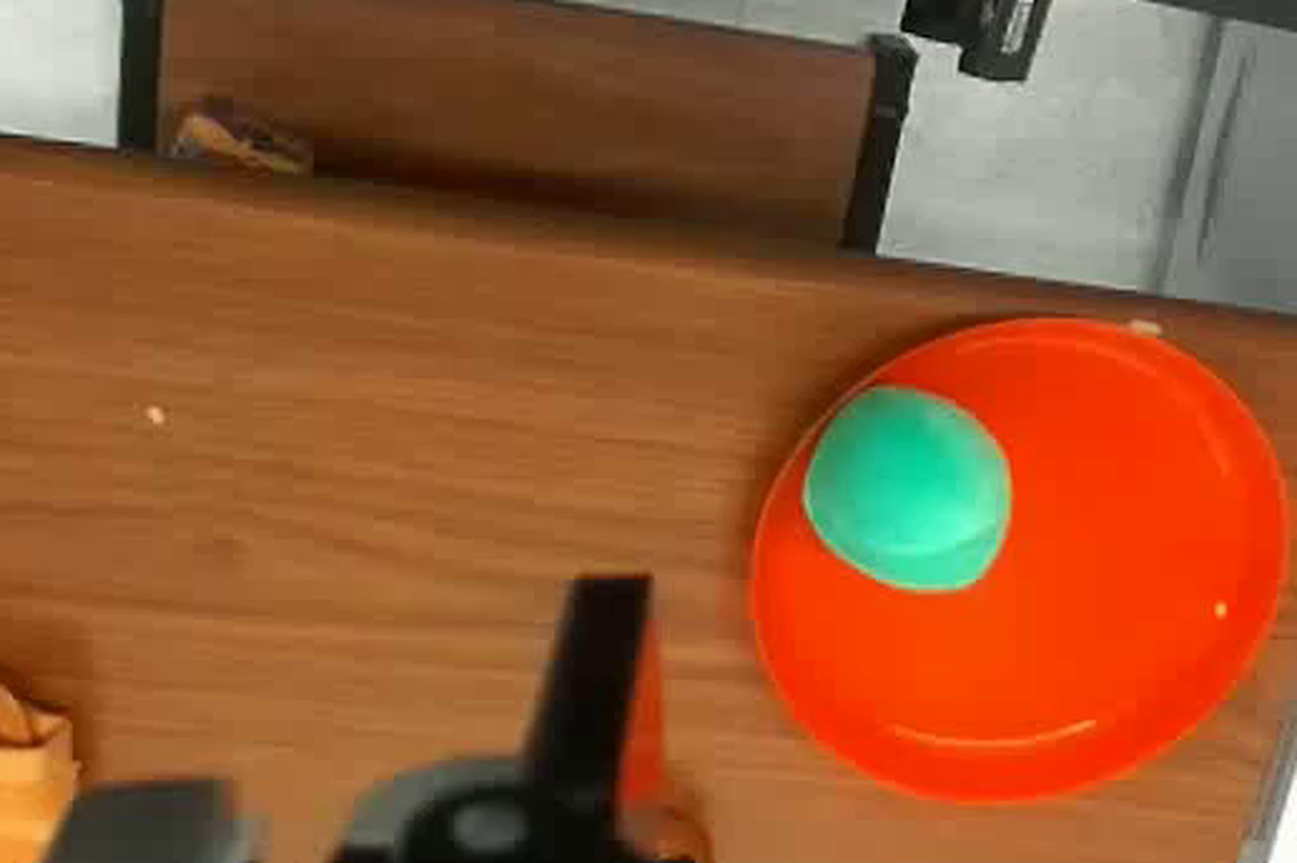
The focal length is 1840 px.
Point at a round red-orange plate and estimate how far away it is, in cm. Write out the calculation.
Location: (997, 693)
Edge pixels: (825, 746), (1216, 378)
Size in pixels = √((1216 - 825)² + (746 - 378)²) = 537 px
Physical size ≈ 18.7 cm
Depth = focal length · physical size / size in pixels = 1840 · 18.7 / 537 = 64.1 cm
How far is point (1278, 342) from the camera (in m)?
0.622
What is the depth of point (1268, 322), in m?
0.626
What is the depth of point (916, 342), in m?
0.604
